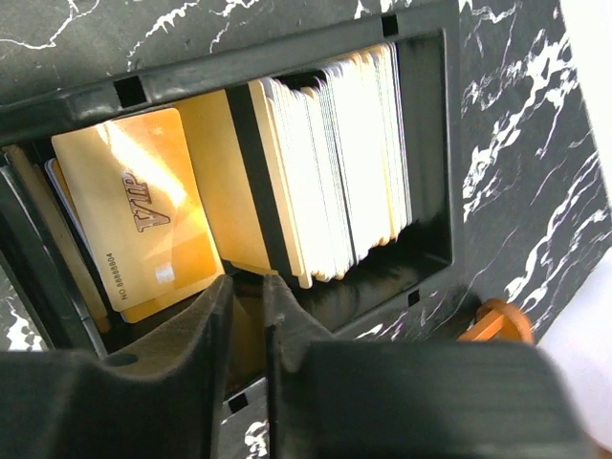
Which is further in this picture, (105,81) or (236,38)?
(236,38)

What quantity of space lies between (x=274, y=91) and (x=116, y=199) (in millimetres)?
84

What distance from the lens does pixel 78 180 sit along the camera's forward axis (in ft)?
0.540

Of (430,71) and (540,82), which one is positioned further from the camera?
(540,82)

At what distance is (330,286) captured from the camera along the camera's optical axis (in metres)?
0.196

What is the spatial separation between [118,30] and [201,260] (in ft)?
0.357

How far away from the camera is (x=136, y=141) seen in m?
0.174

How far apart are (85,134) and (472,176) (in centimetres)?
26.0

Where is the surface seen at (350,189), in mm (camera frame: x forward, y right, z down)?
(185, 19, -17)

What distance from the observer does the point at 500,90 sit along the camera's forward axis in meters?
0.305

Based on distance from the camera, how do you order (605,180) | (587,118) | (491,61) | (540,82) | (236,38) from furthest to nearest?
(605,180), (587,118), (540,82), (491,61), (236,38)

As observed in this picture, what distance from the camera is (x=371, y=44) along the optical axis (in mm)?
141

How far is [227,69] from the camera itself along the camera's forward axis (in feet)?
0.383

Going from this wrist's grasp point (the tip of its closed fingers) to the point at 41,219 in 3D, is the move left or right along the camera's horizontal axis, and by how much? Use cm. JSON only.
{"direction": "left", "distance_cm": 6.6}

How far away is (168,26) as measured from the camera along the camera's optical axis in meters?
0.174

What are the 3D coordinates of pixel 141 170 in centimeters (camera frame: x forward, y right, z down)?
(17.8, -7.3, -2.6)

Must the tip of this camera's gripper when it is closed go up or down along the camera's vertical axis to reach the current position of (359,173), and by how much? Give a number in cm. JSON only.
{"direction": "up", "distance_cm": 4.4}

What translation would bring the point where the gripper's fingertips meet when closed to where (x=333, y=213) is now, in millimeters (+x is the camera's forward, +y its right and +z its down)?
(36, 33, -26)

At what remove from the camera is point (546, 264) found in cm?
41.2

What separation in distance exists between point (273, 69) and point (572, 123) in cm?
33.7

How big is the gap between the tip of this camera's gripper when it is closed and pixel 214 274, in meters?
0.068

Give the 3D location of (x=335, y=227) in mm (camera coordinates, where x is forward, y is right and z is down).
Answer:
(187, 12, -1)

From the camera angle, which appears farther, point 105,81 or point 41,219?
point 41,219

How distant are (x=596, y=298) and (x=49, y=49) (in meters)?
0.560

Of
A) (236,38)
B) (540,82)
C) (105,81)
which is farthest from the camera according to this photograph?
(540,82)

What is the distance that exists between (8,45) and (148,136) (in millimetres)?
60

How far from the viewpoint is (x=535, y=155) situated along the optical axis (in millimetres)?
350
